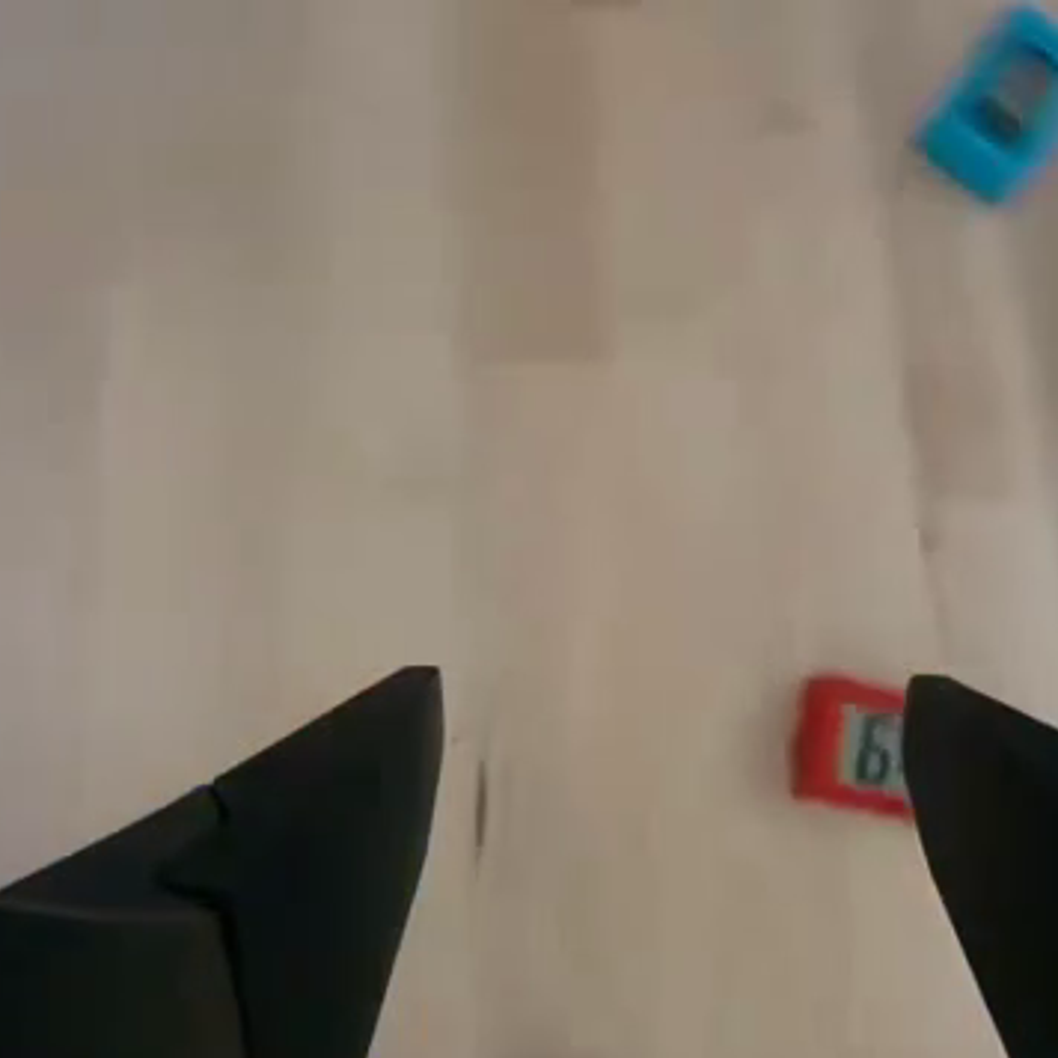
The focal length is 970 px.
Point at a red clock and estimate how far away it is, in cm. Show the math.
Location: (851, 723)
Edges: (852, 679), (852, 806)
Apparent size = 806 − 679 = 127 px
Physical size ≈ 3.5 cm
Depth = focal length × physical size / apparent size = 970 × 3.5 / 127 = 26.7 cm
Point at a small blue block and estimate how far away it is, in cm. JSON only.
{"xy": [997, 129], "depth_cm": 31.8}
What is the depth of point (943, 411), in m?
0.30
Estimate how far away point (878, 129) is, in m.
0.32
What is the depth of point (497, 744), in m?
0.26
